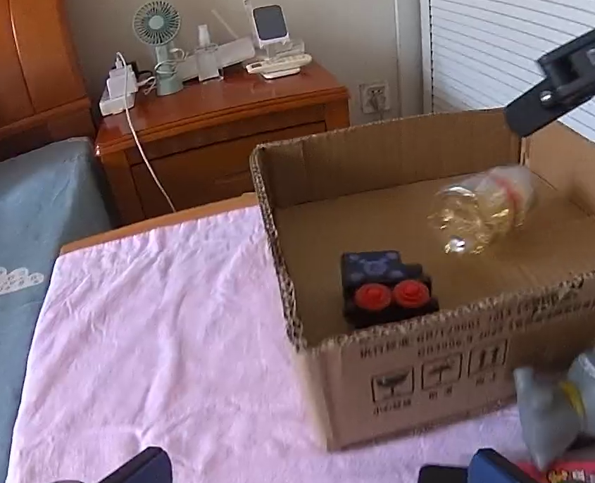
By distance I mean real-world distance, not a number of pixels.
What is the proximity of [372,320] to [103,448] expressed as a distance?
0.560ft

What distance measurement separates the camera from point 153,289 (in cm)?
39.2

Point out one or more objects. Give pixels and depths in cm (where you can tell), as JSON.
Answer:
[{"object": "open cardboard box", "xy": [503, 344], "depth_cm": 22.8}, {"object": "red card", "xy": [588, 478]}, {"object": "clear capsule bottle", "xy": [482, 205]}, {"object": "grey elephant toy", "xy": [588, 400], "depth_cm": 20.2}]

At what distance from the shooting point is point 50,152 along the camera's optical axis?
0.956 m

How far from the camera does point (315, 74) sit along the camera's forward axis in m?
1.038

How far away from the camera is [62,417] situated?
29.4 centimetres

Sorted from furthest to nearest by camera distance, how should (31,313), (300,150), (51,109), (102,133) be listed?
(51,109) > (102,133) > (31,313) > (300,150)

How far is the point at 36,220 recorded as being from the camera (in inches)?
28.77

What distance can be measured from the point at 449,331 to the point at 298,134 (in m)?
0.811

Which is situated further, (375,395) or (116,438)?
(116,438)

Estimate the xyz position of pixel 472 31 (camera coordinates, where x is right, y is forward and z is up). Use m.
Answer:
(0.380, 1.066, 0.484)

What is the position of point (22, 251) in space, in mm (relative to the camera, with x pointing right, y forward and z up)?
(-382, 662, -1)

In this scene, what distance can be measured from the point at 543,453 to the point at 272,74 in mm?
976

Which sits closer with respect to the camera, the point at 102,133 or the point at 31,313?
the point at 31,313

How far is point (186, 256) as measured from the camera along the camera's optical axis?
0.422 meters

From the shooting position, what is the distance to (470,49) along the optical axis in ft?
3.619

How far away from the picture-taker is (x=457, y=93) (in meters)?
1.218

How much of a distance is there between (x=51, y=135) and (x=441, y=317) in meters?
1.027
